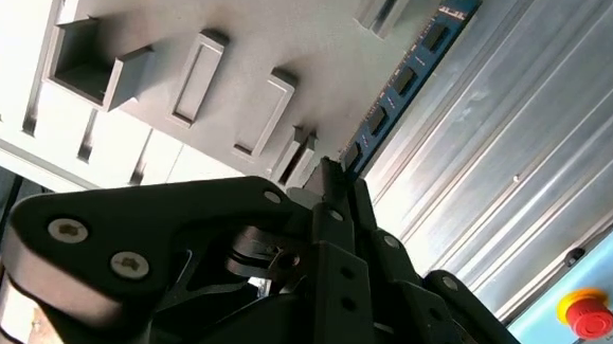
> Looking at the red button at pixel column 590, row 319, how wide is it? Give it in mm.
Maybe 27 millimetres.
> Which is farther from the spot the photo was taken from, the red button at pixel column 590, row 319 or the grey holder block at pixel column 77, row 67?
My answer is the red button.
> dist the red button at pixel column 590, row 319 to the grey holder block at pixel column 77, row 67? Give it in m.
Roughly 0.378 metres.
